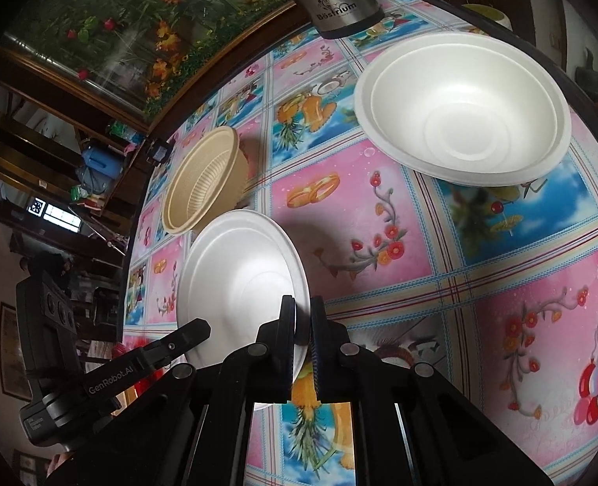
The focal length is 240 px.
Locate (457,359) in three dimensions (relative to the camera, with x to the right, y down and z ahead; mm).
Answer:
(91, 66, 104)

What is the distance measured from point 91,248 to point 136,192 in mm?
2353

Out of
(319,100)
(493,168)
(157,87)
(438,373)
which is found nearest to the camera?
(438,373)

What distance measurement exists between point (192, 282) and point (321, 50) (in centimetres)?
37.9

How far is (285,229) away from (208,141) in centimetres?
17.9

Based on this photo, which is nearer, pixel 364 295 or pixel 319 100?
pixel 364 295

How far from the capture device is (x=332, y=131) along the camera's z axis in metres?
0.218

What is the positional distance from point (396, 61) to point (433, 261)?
5.97 inches

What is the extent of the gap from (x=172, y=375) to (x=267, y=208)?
189mm

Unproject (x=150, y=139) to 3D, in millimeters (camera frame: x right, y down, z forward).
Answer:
(-935, -653, 1217)

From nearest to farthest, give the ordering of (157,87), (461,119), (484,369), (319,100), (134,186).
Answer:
(484,369), (461,119), (319,100), (157,87), (134,186)

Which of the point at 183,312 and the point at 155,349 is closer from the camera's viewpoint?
the point at 155,349

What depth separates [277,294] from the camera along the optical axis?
0.551 ft

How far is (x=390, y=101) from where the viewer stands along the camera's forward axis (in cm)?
14.9

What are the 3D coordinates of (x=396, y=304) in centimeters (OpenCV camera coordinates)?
(6.0, 3.8, 13.8)

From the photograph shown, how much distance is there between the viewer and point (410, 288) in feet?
0.448

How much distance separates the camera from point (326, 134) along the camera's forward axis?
222 mm

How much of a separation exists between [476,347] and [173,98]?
4.855ft

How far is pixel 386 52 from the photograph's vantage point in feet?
0.445

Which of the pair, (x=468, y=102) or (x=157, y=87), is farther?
(x=157, y=87)

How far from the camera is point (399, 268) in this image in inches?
5.69

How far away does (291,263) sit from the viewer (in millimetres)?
120

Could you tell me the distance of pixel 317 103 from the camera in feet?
0.812
